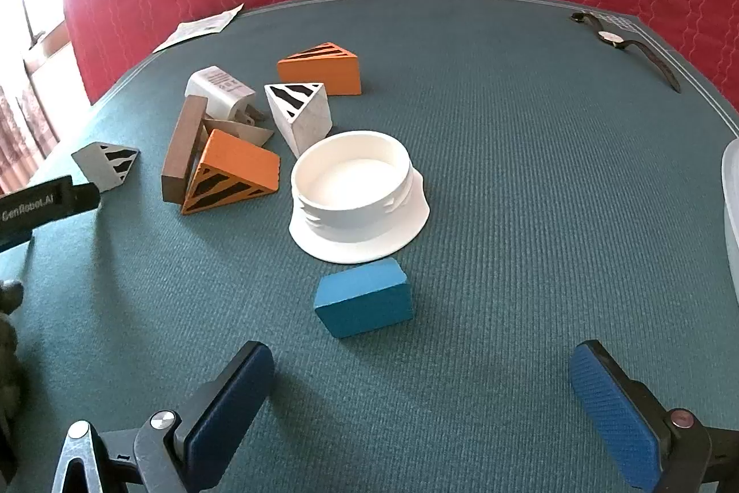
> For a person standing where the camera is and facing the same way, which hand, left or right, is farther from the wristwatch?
left
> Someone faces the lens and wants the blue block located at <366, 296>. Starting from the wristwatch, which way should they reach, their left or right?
right
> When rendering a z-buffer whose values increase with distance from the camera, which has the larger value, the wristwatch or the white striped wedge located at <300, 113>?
the wristwatch
